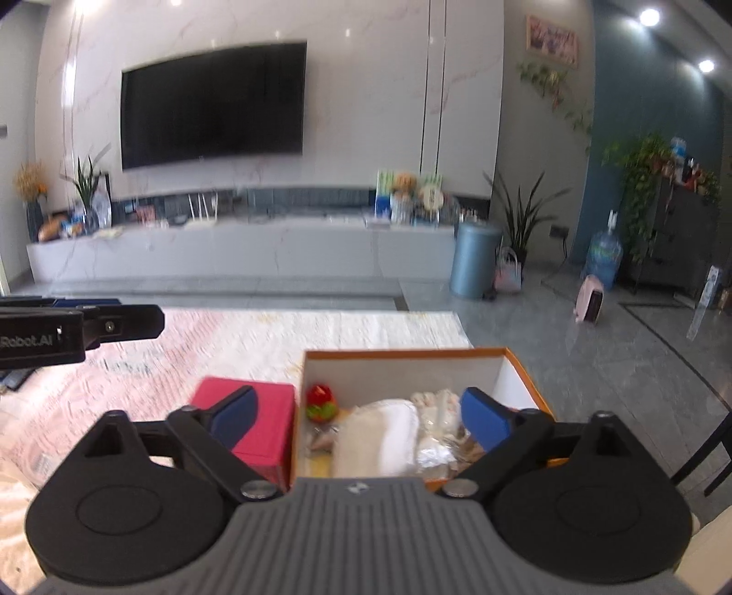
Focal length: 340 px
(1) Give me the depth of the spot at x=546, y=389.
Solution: It's about 119 cm away.
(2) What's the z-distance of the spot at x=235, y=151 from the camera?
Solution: The camera is 173 cm from the spot at x=235, y=151.
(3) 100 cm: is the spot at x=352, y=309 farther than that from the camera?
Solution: Yes.
